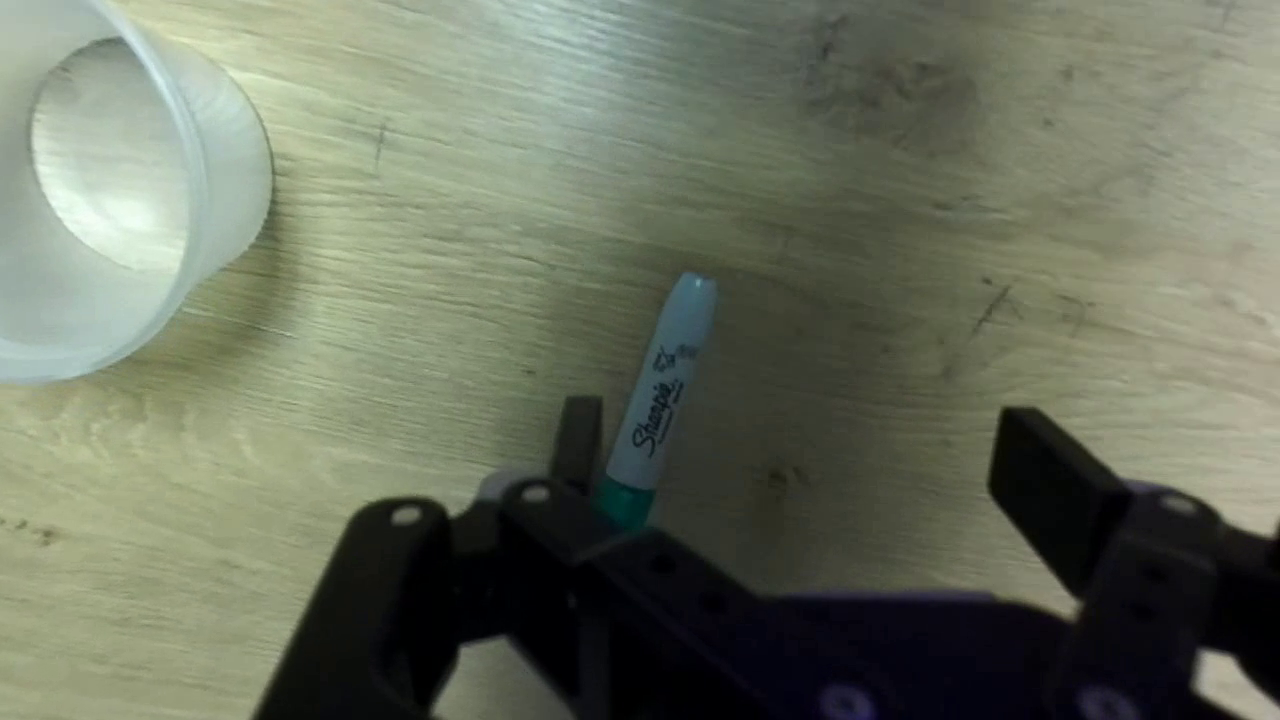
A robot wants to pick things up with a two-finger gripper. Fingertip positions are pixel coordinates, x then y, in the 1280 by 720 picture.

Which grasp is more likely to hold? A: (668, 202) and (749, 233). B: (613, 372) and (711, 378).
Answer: B

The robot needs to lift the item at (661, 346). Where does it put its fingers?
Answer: [[577, 363], [743, 399]]

